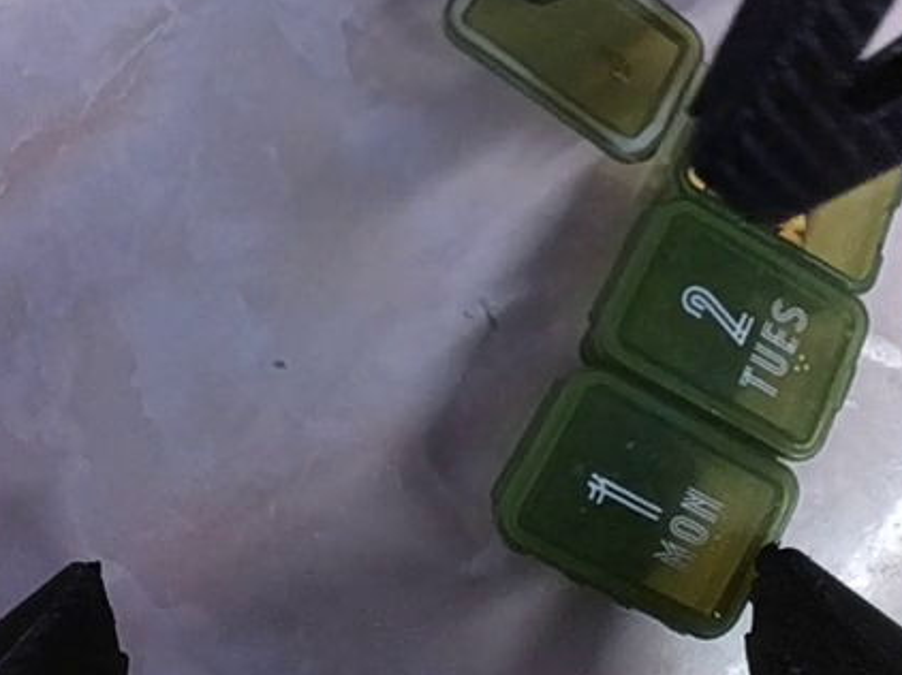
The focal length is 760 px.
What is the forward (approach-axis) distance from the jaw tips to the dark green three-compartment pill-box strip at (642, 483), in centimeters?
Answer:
1.0
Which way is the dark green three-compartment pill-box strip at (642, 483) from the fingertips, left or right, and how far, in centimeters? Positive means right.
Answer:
+2.9
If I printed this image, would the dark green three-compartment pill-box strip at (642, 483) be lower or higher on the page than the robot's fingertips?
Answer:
higher
